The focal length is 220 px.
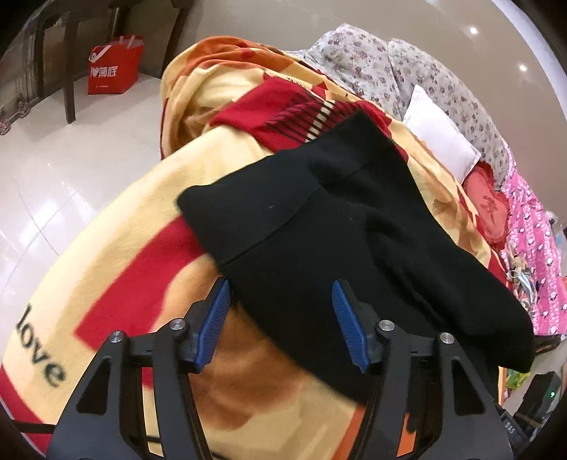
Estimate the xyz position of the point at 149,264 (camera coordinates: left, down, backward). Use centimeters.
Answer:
(8.1, 2.0, -11.6)

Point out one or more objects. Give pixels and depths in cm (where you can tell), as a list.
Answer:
- red heart cushion [486,209]
- red bag [113,71]
- white pillow [439,145]: 58.4 cm

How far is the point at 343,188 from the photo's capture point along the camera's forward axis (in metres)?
0.196

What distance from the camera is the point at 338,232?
15.0 centimetres

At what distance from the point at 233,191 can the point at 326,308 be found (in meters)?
0.098

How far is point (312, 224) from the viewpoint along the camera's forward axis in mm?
146

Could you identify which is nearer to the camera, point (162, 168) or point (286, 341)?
point (286, 341)

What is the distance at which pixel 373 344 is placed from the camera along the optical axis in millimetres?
70

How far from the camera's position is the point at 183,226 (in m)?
0.139

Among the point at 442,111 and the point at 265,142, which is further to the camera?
the point at 442,111

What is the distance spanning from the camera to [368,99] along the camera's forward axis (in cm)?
65.5

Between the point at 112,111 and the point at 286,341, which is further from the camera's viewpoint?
the point at 112,111

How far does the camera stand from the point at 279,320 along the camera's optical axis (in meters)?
0.123

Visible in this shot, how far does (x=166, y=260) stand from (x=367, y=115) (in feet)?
0.816

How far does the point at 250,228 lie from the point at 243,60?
0.372 metres

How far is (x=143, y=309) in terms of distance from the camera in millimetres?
102

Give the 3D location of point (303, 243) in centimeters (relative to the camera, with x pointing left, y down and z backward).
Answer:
(-1.4, 0.8, -13.8)

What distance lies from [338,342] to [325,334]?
0.44 inches
